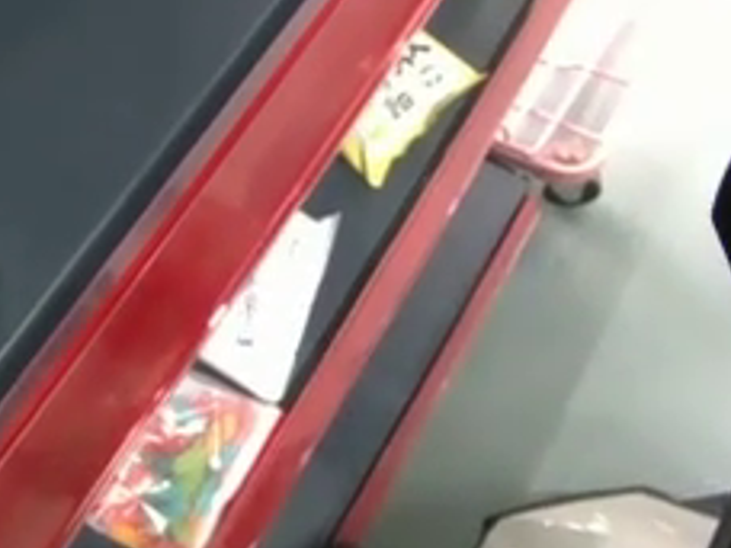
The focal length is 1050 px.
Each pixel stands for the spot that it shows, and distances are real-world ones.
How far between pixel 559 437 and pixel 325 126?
0.982 meters

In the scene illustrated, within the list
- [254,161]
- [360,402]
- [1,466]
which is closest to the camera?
[1,466]

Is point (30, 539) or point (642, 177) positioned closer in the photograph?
point (30, 539)

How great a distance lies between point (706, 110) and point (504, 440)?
21.84 inches

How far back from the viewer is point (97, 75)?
28.8 cm

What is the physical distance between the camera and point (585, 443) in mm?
1248

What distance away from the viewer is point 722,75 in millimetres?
1494

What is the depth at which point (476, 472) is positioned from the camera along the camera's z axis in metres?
1.213

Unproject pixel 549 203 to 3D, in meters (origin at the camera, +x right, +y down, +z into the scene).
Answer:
(0.227, -0.090, 1.362)

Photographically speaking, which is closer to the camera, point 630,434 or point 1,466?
point 1,466

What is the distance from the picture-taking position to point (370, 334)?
0.747 m

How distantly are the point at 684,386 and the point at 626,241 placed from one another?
0.626 ft

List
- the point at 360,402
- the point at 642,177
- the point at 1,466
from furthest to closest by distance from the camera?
1. the point at 642,177
2. the point at 360,402
3. the point at 1,466

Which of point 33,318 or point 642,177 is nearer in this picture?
point 33,318

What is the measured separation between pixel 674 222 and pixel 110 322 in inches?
47.77

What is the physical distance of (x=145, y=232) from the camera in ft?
0.872

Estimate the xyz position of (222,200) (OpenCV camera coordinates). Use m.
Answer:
(-0.039, -0.020, 0.285)

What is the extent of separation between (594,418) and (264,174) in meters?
1.024

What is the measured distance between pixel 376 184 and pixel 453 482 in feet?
1.811

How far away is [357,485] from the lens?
1.124m

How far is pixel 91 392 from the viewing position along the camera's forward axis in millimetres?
259

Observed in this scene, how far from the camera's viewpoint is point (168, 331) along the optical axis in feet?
0.913

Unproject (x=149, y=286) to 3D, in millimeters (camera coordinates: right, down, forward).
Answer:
(-56, 3, 268)
